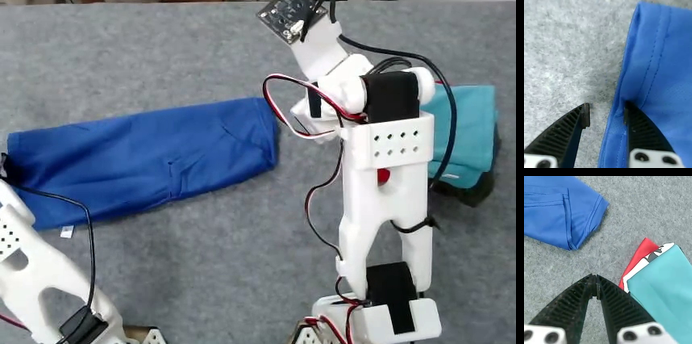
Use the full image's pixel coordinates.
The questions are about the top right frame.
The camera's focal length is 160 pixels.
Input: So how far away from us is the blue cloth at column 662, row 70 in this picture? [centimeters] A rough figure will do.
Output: 11 centimeters
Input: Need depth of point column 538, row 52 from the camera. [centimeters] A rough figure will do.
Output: 11 centimeters
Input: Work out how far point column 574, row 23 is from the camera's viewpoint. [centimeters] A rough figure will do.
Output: 10 centimeters
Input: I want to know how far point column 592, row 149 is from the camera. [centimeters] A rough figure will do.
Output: 14 centimeters
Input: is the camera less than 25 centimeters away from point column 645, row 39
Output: yes
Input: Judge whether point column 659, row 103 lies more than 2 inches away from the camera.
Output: yes
